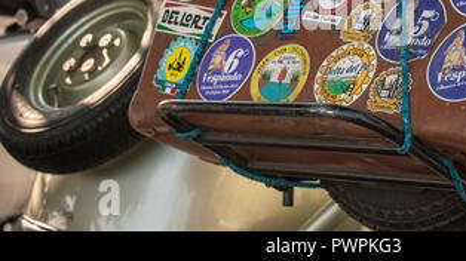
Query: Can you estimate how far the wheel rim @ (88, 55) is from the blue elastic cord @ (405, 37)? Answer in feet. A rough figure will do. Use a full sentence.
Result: Measured in 3D, the distance from the blue elastic cord @ (405, 37) to the wheel rim @ (88, 55) is 3 ft.
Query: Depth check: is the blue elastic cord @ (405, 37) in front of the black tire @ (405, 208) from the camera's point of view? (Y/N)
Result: Y
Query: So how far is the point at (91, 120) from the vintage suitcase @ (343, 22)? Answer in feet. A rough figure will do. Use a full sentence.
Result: The actual distance between the point at (91, 120) and the vintage suitcase @ (343, 22) is close to 2 ft.
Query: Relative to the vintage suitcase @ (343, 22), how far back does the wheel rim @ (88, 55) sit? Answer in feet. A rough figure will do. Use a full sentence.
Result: From the camera, the wheel rim @ (88, 55) is more distant than the vintage suitcase @ (343, 22) by 2 ft.
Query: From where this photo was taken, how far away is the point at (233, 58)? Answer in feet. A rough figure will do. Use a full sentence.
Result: The point at (233, 58) appears at a camera distance of 4 ft.
